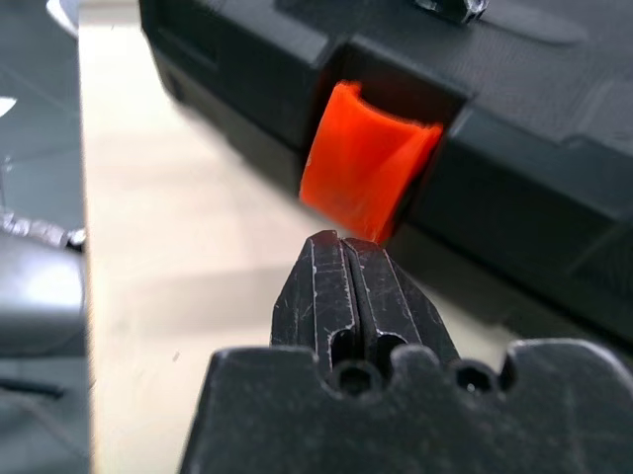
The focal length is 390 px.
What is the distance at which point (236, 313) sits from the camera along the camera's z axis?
0.12 m

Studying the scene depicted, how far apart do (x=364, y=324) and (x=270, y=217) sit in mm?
79

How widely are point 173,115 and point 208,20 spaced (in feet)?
0.18

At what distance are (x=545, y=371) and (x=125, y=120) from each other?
0.549 ft

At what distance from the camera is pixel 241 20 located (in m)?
0.11

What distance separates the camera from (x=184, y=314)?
0.11 metres

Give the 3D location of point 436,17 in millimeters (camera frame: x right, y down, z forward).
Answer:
(38, -66, 116)

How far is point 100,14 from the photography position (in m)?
0.21

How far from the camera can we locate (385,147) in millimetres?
99

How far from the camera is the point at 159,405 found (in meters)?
0.10

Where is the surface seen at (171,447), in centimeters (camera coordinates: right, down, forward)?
(-3.3, 5.1, 9.3)

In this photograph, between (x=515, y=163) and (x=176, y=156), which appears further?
(x=176, y=156)

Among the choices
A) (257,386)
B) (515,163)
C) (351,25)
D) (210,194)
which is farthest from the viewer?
(210,194)

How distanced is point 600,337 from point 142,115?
0.18 m

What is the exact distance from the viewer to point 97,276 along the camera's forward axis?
11.7cm

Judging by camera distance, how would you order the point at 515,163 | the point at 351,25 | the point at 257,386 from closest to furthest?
the point at 257,386, the point at 515,163, the point at 351,25

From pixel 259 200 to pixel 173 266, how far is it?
0.124 feet

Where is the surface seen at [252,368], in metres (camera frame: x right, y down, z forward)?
(-0.007, 0.017, 0.048)

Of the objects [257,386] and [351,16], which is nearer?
[257,386]

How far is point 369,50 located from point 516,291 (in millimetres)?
75

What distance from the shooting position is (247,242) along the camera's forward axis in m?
0.13

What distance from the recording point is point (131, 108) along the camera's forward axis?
165 mm

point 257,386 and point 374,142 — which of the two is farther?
point 374,142
